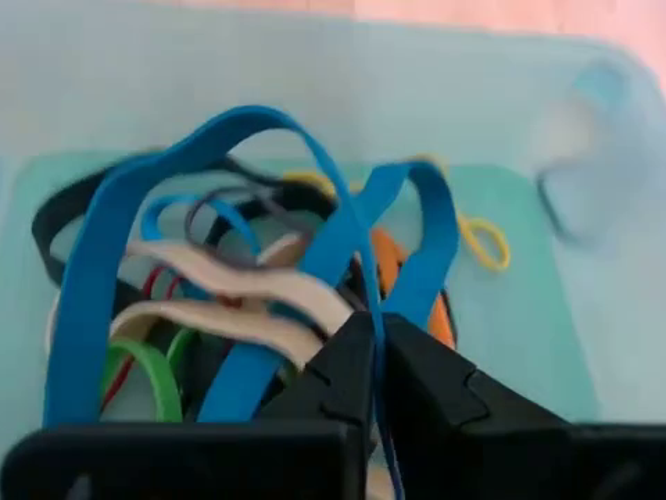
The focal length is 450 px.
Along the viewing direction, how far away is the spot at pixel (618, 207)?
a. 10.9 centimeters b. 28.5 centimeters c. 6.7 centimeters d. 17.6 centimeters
d
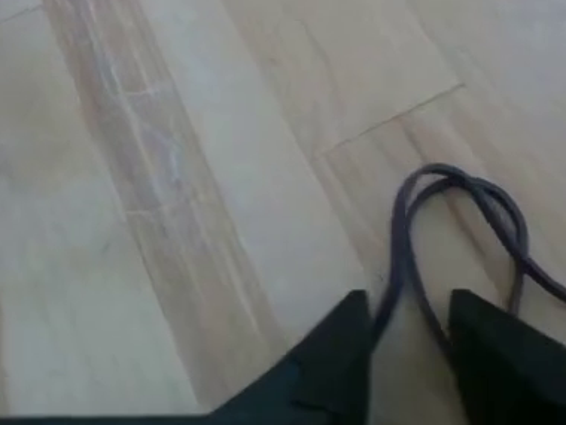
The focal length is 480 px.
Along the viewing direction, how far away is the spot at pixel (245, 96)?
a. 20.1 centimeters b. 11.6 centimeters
b
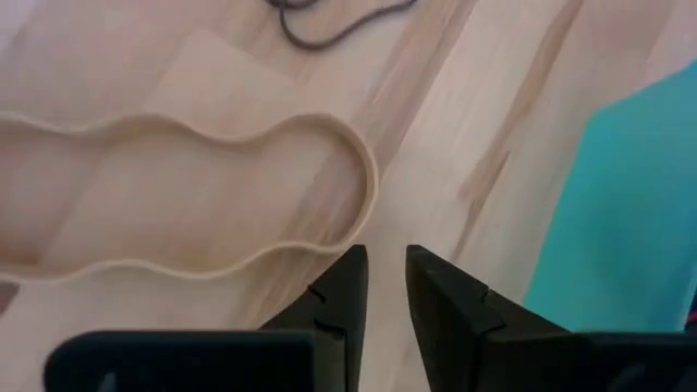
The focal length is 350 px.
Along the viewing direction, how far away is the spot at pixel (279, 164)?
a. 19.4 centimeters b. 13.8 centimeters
b
